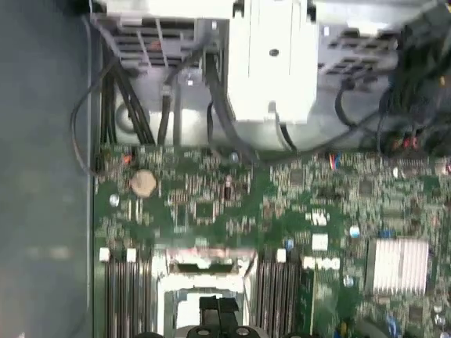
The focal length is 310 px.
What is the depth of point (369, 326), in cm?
22.5
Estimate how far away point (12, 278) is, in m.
0.14
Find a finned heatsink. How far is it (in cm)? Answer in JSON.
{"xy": [398, 266], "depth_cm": 25.0}
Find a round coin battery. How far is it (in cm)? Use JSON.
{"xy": [143, 182], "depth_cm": 24.4}
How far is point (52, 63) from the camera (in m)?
0.17
